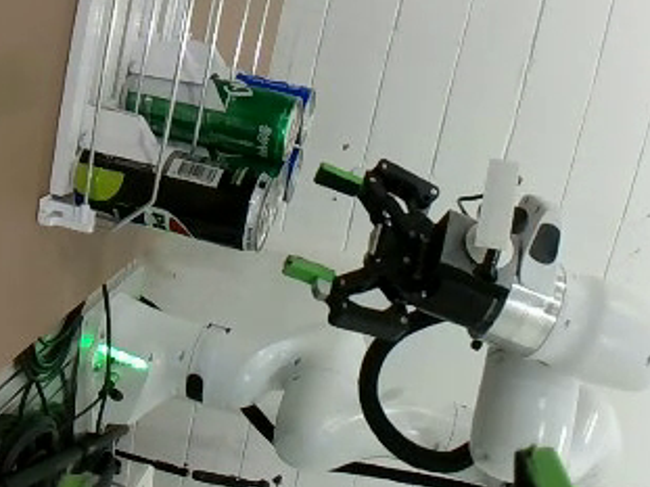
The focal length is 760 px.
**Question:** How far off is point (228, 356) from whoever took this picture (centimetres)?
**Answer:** Approximately 104.5 cm.

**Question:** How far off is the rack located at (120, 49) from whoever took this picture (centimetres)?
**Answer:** Approximately 53.4 cm.

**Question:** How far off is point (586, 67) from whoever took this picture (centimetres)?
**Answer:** Approximately 201.0 cm.

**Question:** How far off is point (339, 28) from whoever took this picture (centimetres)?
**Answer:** Approximately 205.8 cm.

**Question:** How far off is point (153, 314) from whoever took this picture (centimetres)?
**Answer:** Approximately 106.1 cm.

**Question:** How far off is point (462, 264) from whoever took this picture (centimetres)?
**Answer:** Approximately 56.4 cm.

